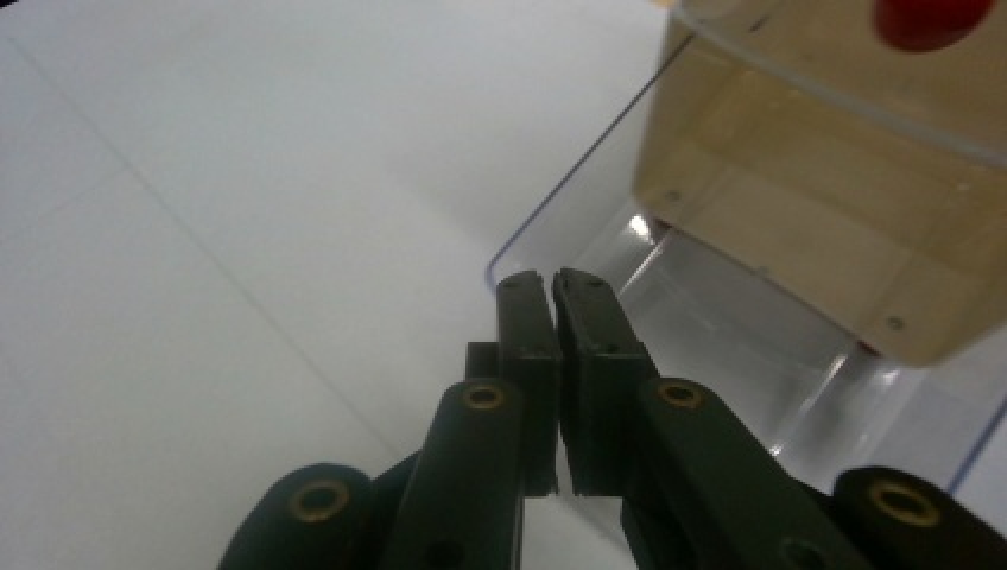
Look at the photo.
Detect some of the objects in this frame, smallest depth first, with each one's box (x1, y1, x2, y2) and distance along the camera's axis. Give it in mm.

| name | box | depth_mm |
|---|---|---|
| clear plastic container | [489, 0, 1007, 492] | 210 |
| beige box | [634, 0, 1007, 366] | 214 |

